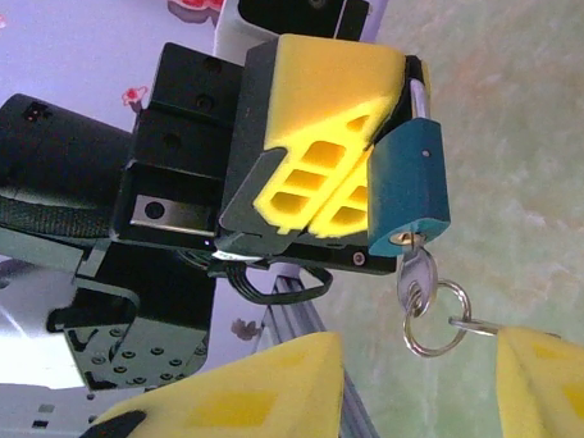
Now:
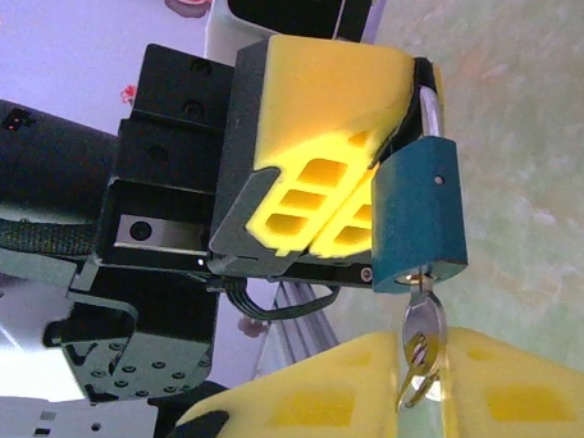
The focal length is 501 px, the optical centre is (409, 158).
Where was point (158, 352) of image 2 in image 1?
[157, 339]
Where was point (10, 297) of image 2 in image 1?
[15, 286]
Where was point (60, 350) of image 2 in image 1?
[63, 335]
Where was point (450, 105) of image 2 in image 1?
[445, 110]
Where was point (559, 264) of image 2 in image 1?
[548, 263]
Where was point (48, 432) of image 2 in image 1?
[45, 424]
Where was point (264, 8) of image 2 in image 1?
[275, 14]
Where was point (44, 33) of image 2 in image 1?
[48, 35]
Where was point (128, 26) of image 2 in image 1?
[131, 30]
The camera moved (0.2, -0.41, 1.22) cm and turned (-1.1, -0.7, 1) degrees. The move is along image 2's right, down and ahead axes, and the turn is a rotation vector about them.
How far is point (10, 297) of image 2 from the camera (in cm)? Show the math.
Match in image 1: (15, 286)
Lens distortion: too large to triangulate
Depth ≈ 23.8 cm
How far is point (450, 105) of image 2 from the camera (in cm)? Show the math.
Match in image 1: (445, 110)
Lens distortion: small
Corrected for the turn = (445, 110) rotated by (1.1, 0.7, -1) degrees = (450, 100)
Disparity in y = 100 - 105 = -5 px, too small to triangulate
Depth ≈ 39.3 cm
